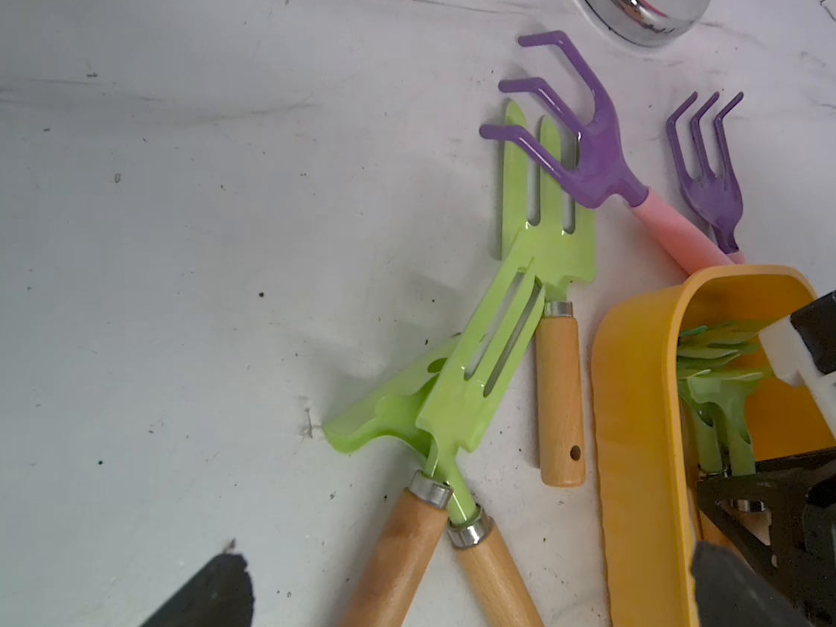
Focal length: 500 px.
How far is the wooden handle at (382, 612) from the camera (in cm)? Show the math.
Actual size ≈ 2.2 cm
Edges: (351, 599), (402, 621)
Size in pixels = √((402 - 351)² + (621 - 599)²) = 56 px
Depth = focal length × actual size / size in pixels = 500 × 2.2 / 56 = 19.6 cm
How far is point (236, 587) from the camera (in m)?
0.092
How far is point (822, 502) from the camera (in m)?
0.226
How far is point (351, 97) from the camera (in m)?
0.229
